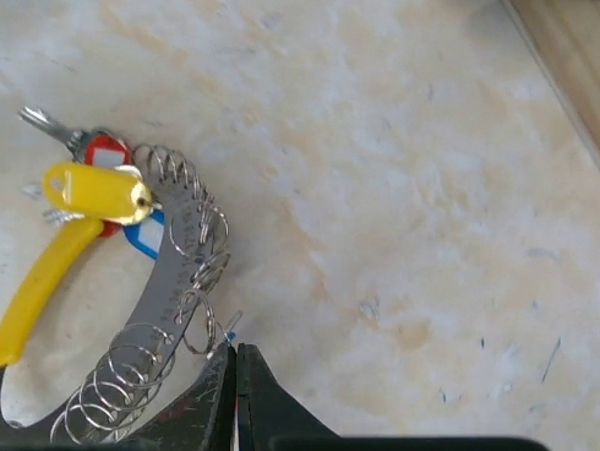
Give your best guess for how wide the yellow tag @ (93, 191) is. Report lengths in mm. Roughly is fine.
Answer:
21 mm.
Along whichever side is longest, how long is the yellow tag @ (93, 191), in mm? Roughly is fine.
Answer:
47 mm.
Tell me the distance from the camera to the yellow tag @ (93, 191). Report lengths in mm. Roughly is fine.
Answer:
202 mm.
